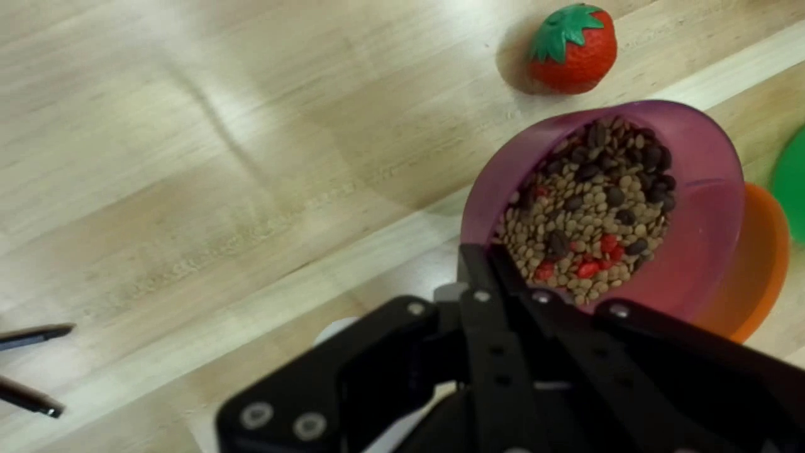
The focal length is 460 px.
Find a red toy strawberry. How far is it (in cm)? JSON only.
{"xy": [591, 60], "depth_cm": 23.3}
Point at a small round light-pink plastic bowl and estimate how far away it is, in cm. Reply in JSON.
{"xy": [701, 220], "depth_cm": 20.9}
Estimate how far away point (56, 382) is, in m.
0.260
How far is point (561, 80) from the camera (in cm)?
24.4
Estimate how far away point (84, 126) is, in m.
0.230
